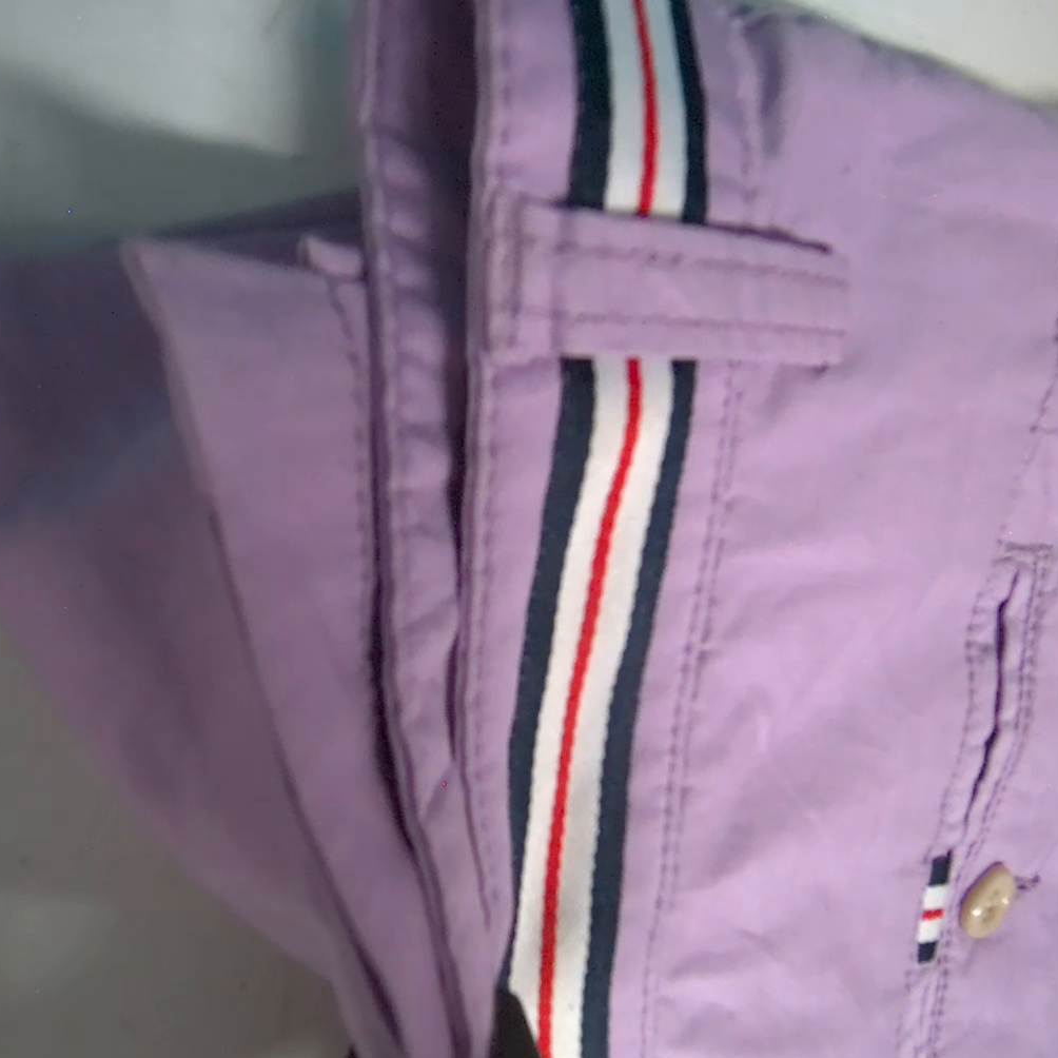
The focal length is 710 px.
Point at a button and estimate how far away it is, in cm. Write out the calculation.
Pixel: (994, 893)
Opposite edges: (971, 937), (1006, 867)
Apparent size = sqrt((1006 - 971)^2 + (937 - 867)^2) = 78 px
Actual size ≈ 1.5 cm
Depth = focal length * actual size / apparent size = 710 * 1.5 / 78 = 13.7 cm
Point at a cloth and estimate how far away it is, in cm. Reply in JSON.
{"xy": [649, 546], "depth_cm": 8.9}
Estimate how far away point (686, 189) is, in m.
0.080
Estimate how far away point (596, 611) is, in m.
0.090
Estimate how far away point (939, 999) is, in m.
0.140
